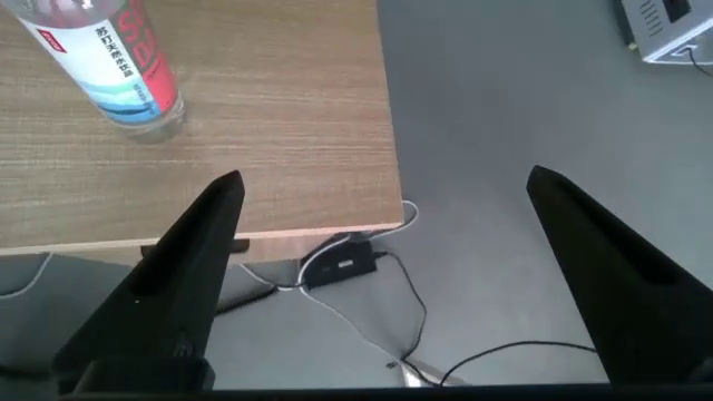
(1) Pixel (256, 156) is how far from the camera? Roughly is fine.
Solution: Relative to the camera, pixel (256, 156) sits at a depth of 32 cm.
(2) How far away from the viewer does pixel (203, 99) sit? Roughly is fine.
Solution: Pixel (203, 99) sits 32 cm from the camera.
(3) For the log: distance between pixel (377, 342) and pixel (203, 99)? Roughly is fine.
Solution: As the crow flies, pixel (377, 342) to pixel (203, 99) is 91 cm.
(4) Let me know whether pixel (257, 108) is farther from the camera than 45 cm. Return a boolean.
Solution: False
(5) How far are pixel (256, 156) and pixel (36, 22) from each other? Roughly is fine.
Solution: The real-world distance between pixel (256, 156) and pixel (36, 22) is approximately 18 cm.
(6) Pixel (377, 342) is less than 50 cm from camera, true? Return a boolean.
Solution: False
